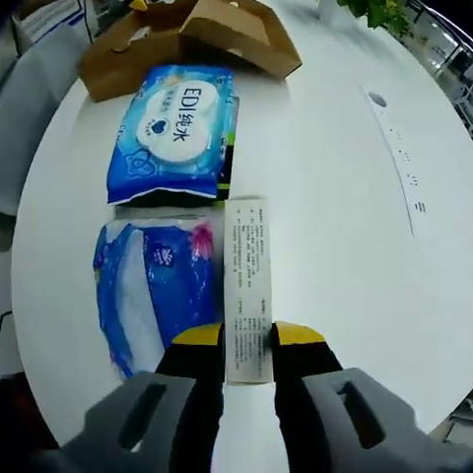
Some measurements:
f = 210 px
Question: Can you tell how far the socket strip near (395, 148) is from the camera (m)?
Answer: The camera is 0.241 meters from the socket strip near (395, 148).

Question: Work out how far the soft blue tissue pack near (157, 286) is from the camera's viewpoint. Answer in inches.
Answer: Its depth is about 4.5 inches.

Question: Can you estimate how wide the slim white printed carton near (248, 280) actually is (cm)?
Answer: It's about 2.8 centimeters across.

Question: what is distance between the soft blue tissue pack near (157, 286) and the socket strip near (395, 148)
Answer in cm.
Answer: Best guess: 35.0 centimeters.

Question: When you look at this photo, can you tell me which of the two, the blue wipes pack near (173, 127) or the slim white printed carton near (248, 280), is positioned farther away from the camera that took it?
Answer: the blue wipes pack

